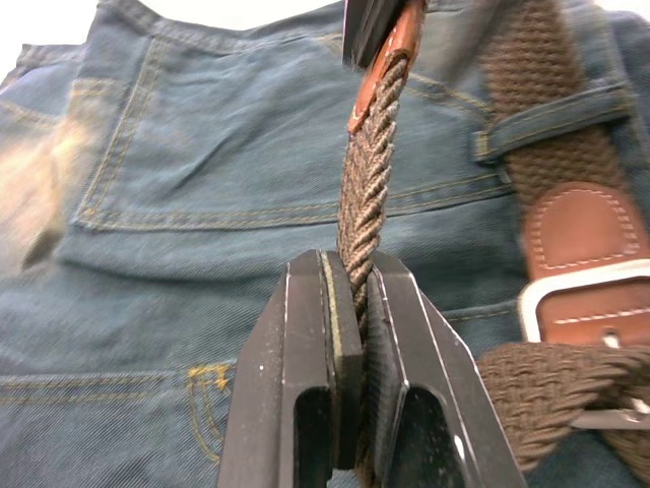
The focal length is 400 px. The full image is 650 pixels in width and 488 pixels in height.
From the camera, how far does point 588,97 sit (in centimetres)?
13.9

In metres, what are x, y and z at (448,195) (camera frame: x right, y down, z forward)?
(0.047, -0.017, 0.149)

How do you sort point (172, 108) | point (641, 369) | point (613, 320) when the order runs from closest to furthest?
point (641, 369) → point (613, 320) → point (172, 108)

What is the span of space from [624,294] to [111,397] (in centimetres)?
17.3

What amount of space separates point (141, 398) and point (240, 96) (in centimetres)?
14.6

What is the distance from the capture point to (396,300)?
2.68 inches

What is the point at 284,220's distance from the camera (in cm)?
16.9

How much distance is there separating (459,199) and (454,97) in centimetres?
4.8

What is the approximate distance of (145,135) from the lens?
0.204 metres

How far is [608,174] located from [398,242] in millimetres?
72

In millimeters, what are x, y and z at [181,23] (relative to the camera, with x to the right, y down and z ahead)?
(-88, -136, 247)

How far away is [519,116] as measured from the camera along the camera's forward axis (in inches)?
5.72

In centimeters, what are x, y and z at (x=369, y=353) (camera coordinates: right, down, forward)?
(0.8, 1.9, 6.9)

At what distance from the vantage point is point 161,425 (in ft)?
0.452

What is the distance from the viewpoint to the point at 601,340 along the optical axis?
110 millimetres

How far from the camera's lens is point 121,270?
0.167 metres

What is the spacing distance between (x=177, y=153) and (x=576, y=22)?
0.186 metres

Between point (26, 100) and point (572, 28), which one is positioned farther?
point (26, 100)

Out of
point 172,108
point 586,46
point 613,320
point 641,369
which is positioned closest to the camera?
point 641,369

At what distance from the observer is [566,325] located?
4.55 inches

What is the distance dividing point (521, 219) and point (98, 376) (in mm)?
166

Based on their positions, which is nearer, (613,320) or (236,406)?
(236,406)

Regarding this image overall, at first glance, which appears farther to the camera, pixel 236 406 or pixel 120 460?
pixel 120 460
